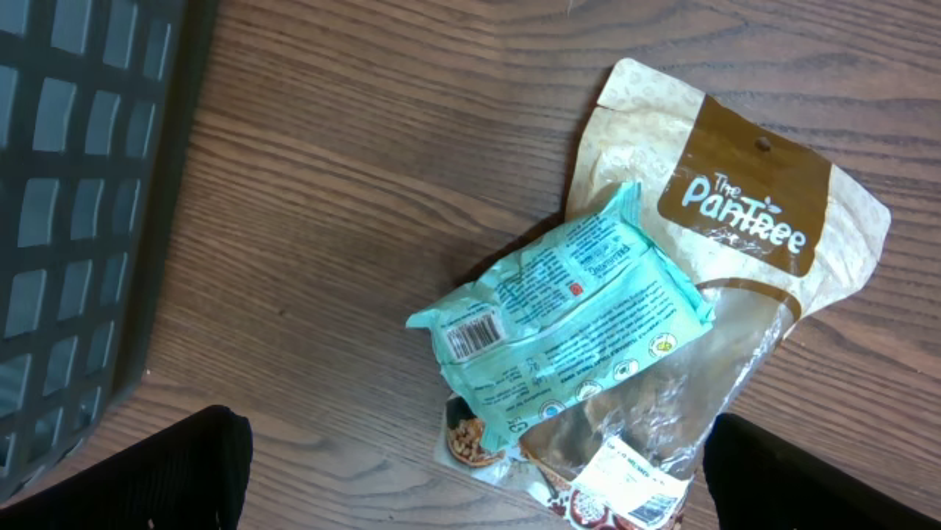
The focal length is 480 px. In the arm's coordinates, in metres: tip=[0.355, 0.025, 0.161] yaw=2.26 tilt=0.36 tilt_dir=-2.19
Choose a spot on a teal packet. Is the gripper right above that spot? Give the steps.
Teal packet: pixel (582, 308)
Going straight down, the gripper lands at: (496, 306)
Error right in the picture ~ 0.039 m
Error up in the picture ~ 0.002 m
Picture right, in the arm's axes = (cos(yaw), sin(yaw)) = (cos(2.26), sin(2.26)) = (-0.636, 0.772)
Picture up, in the arm's axes = (-sin(yaw), cos(yaw)) = (-0.772, -0.636)
Move = error right * picture right + error up * picture up = 0.039 * (-0.636, 0.772) + 0.002 * (-0.772, -0.636) = (-0.026, 0.029) m
New position = tip + move = (0.355, 0.025) + (-0.026, 0.029) = (0.329, 0.054) m
Distance to move = sqrt((-0.026)**2 + 0.029**2) = 0.039 m
Lined up (within 0.02 m)? 0.039 >= 0.02, so no
